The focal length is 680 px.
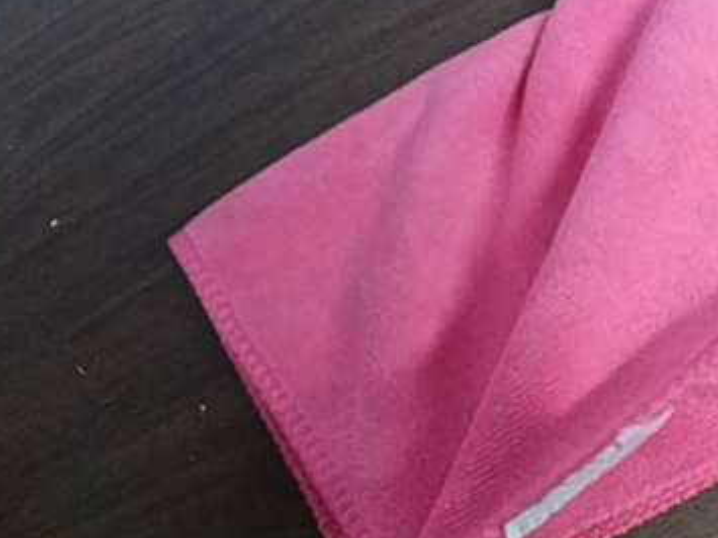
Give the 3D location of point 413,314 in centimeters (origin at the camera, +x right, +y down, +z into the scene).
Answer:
(1.3, 1.1, 16.7)

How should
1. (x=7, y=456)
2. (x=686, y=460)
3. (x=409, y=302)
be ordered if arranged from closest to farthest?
(x=686, y=460) < (x=409, y=302) < (x=7, y=456)

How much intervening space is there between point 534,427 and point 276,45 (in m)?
0.153

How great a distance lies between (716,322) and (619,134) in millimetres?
54

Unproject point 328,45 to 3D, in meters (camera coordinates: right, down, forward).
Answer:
(-0.010, -0.074, 0.219)

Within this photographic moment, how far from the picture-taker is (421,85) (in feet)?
0.631

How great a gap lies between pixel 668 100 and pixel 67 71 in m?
0.218

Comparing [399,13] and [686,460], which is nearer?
[686,460]

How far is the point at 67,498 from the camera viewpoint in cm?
18.1

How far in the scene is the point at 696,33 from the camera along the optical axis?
0.170m

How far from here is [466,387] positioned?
0.158 metres

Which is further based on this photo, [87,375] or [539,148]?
[87,375]

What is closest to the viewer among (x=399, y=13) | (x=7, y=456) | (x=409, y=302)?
(x=409, y=302)

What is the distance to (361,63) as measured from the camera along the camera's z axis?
0.698ft

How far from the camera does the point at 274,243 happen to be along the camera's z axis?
18.7 centimetres

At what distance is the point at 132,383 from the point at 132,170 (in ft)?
0.239

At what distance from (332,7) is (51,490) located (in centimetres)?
18.3

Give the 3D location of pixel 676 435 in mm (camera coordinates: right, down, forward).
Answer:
(73, 39, 143)

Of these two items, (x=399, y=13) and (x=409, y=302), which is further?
(x=399, y=13)

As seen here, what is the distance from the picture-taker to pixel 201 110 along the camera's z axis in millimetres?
222

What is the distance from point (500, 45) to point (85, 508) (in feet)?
0.595

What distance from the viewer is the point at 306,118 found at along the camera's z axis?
21.0 cm

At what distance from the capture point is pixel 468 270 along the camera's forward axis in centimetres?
16.8
